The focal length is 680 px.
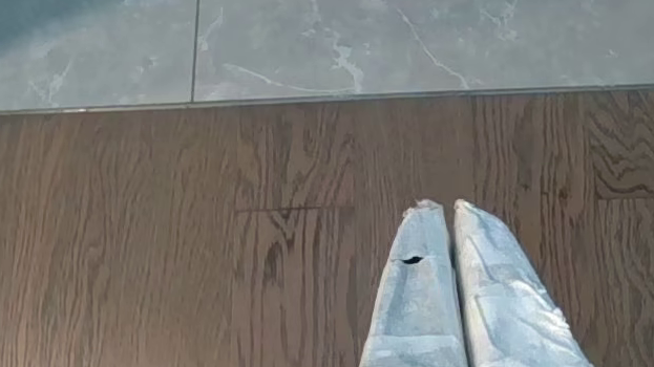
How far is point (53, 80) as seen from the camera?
85.0cm

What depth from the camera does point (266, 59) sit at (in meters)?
0.836

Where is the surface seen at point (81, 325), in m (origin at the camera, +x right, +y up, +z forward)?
(-0.258, -0.151, 0.728)

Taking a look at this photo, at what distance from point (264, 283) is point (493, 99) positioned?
1.096 feet

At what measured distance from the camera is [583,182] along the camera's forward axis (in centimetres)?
73.6

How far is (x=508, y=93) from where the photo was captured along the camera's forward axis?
787 mm

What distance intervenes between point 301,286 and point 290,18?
0.335 m

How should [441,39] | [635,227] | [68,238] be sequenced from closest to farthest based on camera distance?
[635,227] < [68,238] < [441,39]

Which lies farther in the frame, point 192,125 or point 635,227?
point 192,125

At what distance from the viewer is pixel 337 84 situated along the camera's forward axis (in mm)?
813

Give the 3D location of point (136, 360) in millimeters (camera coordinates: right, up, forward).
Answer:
(-196, -184, 708)

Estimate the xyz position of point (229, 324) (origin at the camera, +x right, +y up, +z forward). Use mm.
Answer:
(-102, -149, 713)

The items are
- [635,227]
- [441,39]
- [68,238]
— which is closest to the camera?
[635,227]

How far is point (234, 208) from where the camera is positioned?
764 mm

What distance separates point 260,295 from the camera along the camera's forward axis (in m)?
0.722

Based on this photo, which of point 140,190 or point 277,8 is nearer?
point 140,190

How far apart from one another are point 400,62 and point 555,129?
0.644ft

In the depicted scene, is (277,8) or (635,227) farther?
(277,8)

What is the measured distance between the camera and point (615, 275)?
69.4 cm

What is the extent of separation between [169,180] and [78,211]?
0.343 ft

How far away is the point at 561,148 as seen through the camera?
75.4 centimetres

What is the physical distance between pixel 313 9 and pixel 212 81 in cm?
15.0

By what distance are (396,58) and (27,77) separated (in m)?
0.435
